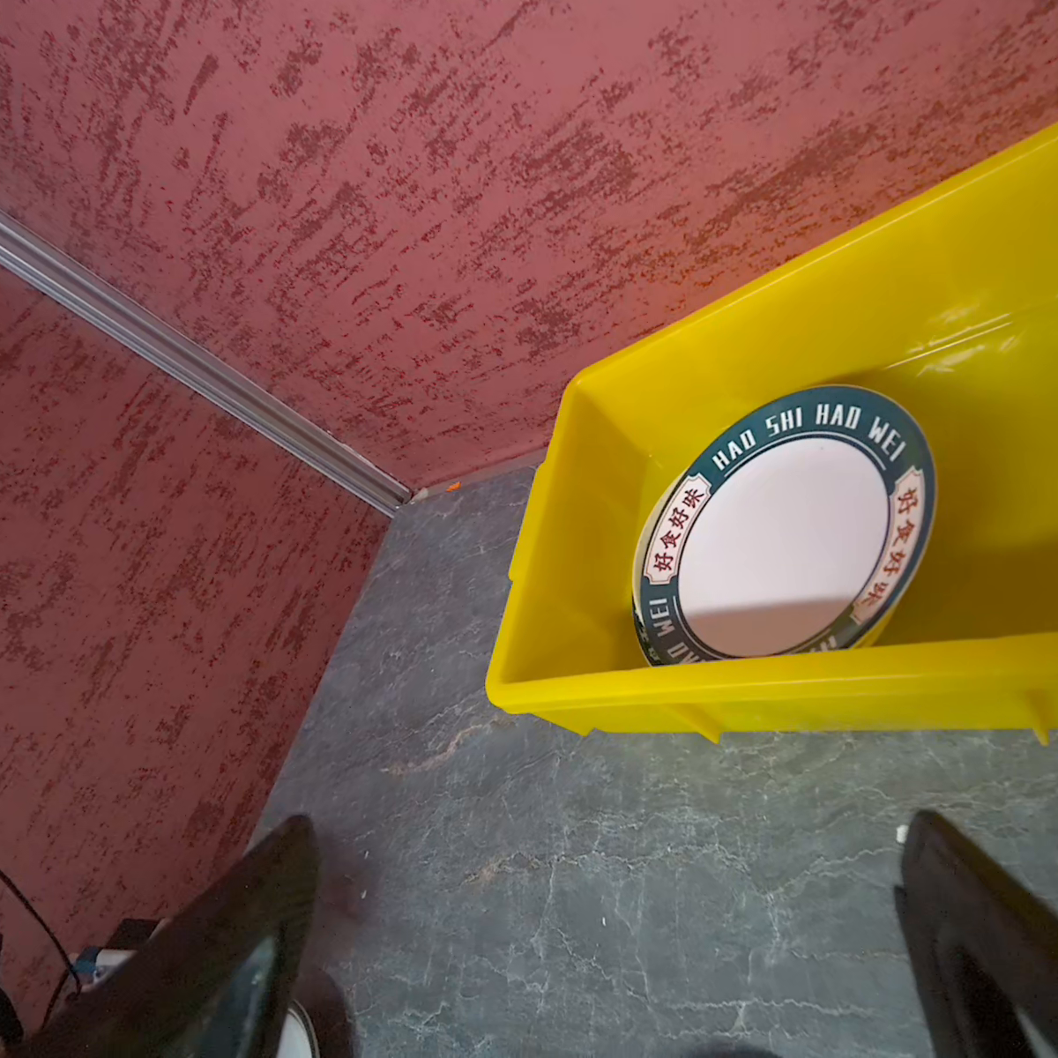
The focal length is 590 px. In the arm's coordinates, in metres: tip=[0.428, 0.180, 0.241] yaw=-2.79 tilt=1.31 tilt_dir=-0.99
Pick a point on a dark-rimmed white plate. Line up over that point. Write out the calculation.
Dark-rimmed white plate: pixel (781, 540)
Where the gripper would land: (989, 1012)
Offset right in the picture ≈ -0.016 m
Offset up in the picture ≈ 0.194 m
Picture right, in the arm's axes = (cos(yaw), sin(yaw)) = (cos(-2.79), sin(-2.79)) = (-0.939, -0.344)
Picture up, in the arm's axes = (-sin(yaw), cos(yaw)) = (0.344, -0.939)
Move = offset right * picture right + offset up * picture up = -0.016 * (-0.939, -0.344) + 0.194 * (0.344, -0.939) = (0.082, -0.177) m
Target = tip + move = (0.428, 0.180) + (0.082, -0.177) = (0.510, 0.003) m
Length of the move = sqrt(0.082^2 + (-0.177)^2) = 0.195 m
Already lined up (within 0.02 m)? 0.195 >= 0.02, so no
